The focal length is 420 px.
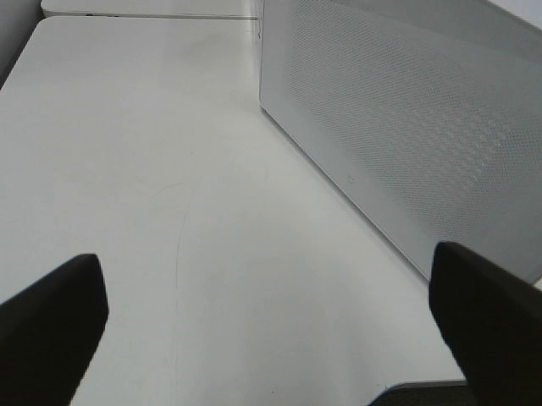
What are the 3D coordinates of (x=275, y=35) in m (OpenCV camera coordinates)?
(0.007, -0.157, 0.440)

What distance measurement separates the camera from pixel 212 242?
0.42 metres

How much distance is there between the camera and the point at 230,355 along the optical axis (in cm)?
35.0

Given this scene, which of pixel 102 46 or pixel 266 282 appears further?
pixel 102 46

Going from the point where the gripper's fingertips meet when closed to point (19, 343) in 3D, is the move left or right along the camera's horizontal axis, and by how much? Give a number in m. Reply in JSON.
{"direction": "left", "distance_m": 0.049}

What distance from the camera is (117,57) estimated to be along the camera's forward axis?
23.94 inches

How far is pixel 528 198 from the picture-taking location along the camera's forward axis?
0.883ft

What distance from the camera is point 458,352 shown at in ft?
0.36

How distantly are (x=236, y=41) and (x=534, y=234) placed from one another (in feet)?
1.67

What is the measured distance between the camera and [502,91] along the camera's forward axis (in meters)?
0.26

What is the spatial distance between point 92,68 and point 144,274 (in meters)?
0.34

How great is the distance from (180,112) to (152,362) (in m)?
0.31

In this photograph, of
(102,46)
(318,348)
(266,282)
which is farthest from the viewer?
(102,46)

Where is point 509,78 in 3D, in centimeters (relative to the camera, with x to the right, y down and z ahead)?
(14.1, -6.3, 24.8)

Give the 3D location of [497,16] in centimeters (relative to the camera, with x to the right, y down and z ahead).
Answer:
(12.9, -9.5, 23.8)

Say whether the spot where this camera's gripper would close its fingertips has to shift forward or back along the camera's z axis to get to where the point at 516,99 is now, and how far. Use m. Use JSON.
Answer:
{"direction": "forward", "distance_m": 0.130}

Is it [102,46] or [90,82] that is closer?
[90,82]

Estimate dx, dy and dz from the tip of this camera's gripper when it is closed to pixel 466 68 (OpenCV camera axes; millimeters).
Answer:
(126, -106, 149)

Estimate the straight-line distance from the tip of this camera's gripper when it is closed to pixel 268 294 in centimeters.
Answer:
27.5

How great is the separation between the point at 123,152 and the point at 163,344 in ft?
0.77

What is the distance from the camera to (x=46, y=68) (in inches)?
22.91

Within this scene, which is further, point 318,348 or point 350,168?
point 350,168

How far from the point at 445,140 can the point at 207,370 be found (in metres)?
0.26

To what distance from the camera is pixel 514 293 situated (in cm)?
8.9

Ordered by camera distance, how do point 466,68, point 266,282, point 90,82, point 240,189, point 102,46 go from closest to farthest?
point 466,68
point 266,282
point 240,189
point 90,82
point 102,46

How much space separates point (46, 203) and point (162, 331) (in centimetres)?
19.2

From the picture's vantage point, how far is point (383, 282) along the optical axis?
15.76 inches
